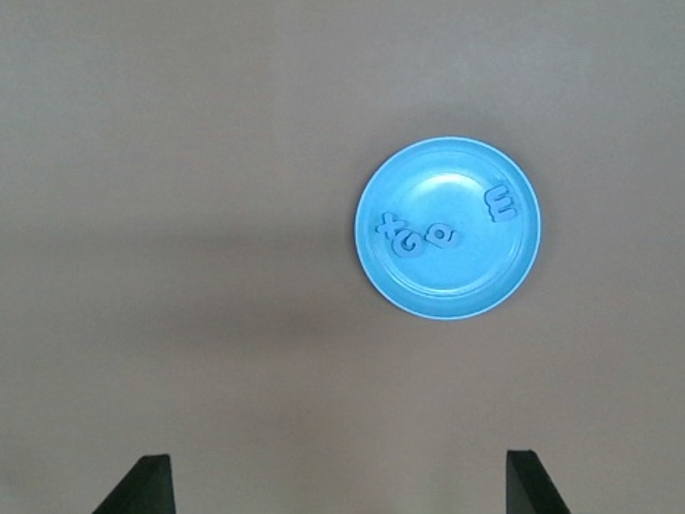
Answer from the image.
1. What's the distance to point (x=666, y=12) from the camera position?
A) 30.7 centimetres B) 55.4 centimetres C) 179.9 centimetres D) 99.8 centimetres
B
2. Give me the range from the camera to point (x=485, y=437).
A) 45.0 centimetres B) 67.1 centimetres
B
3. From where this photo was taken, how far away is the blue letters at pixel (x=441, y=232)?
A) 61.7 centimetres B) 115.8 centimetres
A
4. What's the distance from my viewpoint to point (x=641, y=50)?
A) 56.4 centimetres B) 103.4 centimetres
A
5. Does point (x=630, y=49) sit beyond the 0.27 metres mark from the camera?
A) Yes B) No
A
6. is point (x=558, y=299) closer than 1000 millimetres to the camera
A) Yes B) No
A
